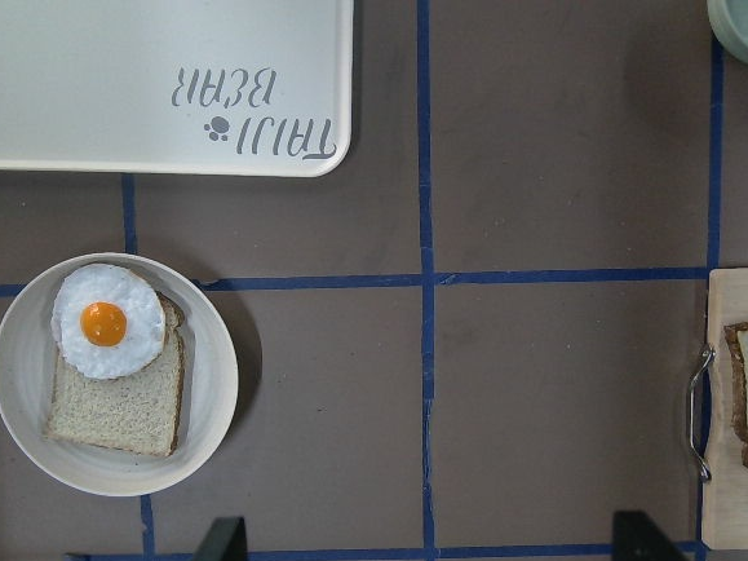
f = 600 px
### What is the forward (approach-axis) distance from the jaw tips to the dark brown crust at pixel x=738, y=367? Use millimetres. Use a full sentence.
The along-axis distance from the fingertips to the dark brown crust at pixel x=738, y=367 works out to 322 millimetres.

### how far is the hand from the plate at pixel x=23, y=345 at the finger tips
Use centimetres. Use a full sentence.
The gap from the gripper tips to the plate at pixel x=23, y=345 is around 44.8 centimetres.

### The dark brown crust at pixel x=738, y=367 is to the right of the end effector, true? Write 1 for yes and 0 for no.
1

